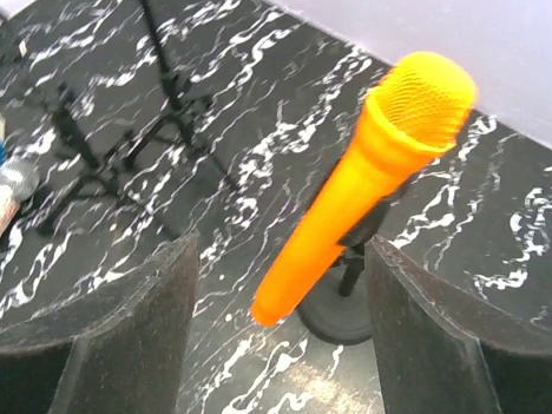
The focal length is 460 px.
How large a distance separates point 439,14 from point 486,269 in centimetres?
33.5

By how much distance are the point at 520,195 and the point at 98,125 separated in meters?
0.590

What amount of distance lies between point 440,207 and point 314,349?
0.246 meters

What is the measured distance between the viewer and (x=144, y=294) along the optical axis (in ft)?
0.314

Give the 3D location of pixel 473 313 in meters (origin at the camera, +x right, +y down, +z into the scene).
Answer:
(0.036, 0.019, 0.085)

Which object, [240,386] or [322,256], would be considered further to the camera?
[240,386]

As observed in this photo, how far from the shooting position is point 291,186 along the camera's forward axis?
2.016 feet

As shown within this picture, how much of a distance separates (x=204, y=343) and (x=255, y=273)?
99 mm

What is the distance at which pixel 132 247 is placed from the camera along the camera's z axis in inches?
22.85

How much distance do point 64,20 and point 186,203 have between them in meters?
0.408

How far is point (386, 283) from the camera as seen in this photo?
118mm

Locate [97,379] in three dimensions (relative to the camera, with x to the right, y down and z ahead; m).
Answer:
(-0.027, 0.026, 0.072)

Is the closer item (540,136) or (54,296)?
(54,296)

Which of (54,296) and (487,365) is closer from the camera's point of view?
(487,365)

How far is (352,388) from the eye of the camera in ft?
1.669

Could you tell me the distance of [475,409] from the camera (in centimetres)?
6.5

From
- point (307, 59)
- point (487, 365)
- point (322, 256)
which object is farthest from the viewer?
point (307, 59)

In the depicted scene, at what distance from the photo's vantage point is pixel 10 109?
26.51 inches

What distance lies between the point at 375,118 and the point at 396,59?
0.524 meters

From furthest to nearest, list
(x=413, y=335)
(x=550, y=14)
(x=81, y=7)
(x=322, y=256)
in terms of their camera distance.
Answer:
(x=81, y=7) > (x=550, y=14) > (x=322, y=256) > (x=413, y=335)

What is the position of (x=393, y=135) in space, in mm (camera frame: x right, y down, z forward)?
(55, -34, 216)

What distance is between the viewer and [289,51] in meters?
0.718

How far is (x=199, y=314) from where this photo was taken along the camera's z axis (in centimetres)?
54.5
